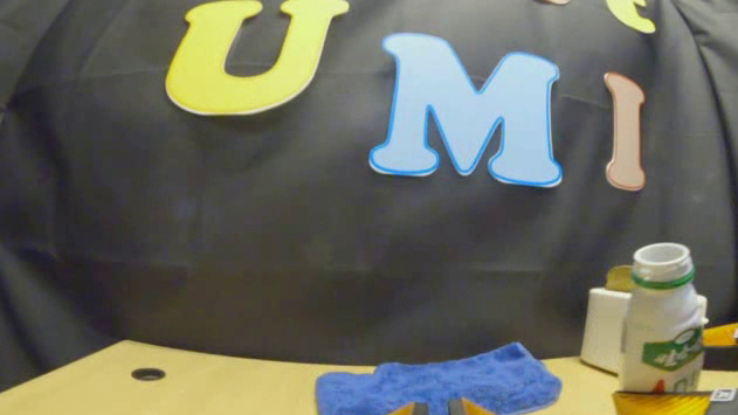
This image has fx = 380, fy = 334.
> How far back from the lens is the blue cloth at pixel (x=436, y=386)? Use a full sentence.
Seen from the camera, the blue cloth at pixel (x=436, y=386) lies at a depth of 18.4 inches.
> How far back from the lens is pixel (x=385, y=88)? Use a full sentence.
Seen from the camera, pixel (x=385, y=88) lies at a depth of 25.6 inches.
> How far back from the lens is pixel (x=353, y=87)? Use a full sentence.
Seen from the camera, pixel (x=353, y=87) lies at a depth of 25.5 inches.
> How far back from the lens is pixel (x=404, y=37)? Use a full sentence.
Seen from the camera, pixel (x=404, y=37) lies at a depth of 26.2 inches.
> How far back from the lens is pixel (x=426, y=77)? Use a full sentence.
Seen from the camera, pixel (x=426, y=77) lies at a depth of 25.9 inches.
